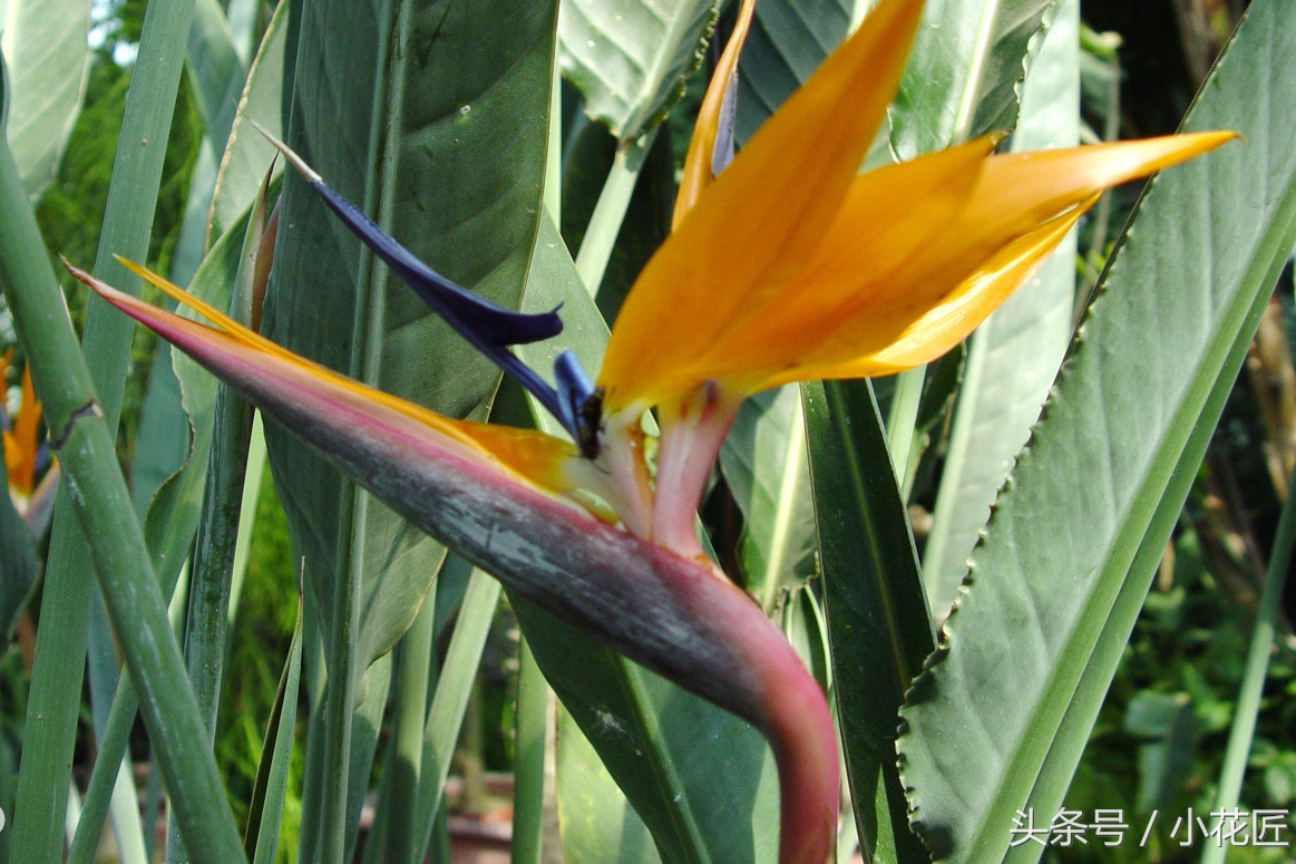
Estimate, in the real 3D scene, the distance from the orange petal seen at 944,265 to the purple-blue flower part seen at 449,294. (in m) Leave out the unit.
0.099

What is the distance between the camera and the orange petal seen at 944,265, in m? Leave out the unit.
0.266

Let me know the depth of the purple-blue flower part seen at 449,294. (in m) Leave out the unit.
0.282

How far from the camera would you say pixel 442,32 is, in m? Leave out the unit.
0.333

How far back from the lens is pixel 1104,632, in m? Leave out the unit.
0.381

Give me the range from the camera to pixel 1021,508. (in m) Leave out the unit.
0.366

